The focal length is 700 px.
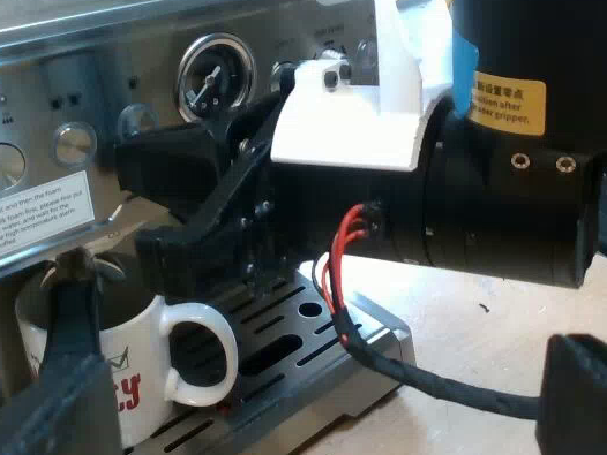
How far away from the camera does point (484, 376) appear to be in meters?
0.564

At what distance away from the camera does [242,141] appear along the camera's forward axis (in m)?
0.260

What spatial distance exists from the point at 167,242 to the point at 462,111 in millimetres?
96

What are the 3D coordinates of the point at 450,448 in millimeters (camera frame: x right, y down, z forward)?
(105, 159, 500)

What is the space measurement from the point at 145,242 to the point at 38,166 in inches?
3.92

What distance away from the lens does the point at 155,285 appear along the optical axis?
0.209 m

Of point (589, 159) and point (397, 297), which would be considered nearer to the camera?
point (589, 159)

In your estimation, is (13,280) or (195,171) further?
(13,280)

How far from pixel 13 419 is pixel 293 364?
0.402 metres

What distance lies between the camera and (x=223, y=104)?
33.5 centimetres

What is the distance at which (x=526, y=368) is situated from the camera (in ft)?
1.879

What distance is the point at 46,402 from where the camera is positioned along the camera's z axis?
0.096 metres

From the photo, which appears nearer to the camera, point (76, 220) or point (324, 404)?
point (76, 220)

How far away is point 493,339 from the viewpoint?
0.601 metres

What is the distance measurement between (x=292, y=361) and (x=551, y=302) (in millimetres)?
286

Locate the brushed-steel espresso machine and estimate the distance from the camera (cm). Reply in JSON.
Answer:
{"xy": [44, 96], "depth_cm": 27.0}

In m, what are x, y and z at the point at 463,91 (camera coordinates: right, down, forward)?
(0.047, -0.040, 0.205)

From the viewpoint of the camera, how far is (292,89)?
0.247m
